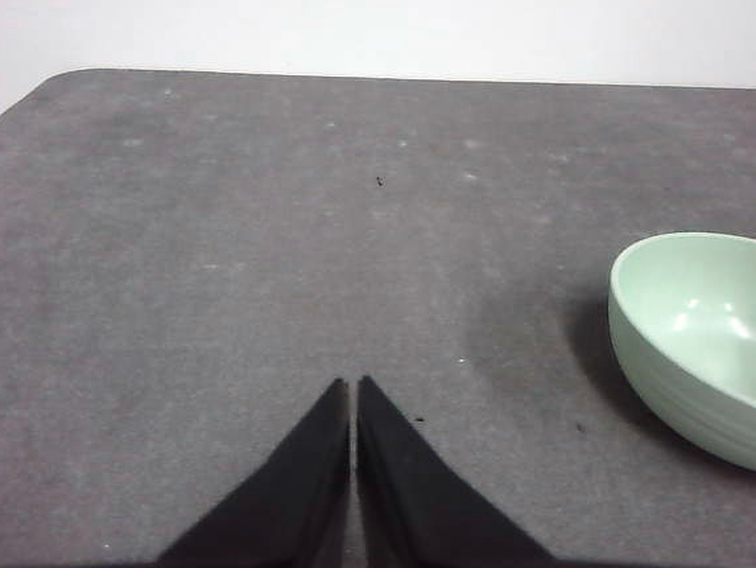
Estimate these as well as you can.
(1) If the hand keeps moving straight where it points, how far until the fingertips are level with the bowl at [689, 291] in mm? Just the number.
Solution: 186
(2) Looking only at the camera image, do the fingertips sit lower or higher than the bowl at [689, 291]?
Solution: lower
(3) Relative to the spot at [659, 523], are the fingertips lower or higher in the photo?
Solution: higher
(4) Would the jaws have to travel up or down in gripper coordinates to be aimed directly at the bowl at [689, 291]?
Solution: down
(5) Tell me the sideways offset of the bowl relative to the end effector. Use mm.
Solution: right by 176
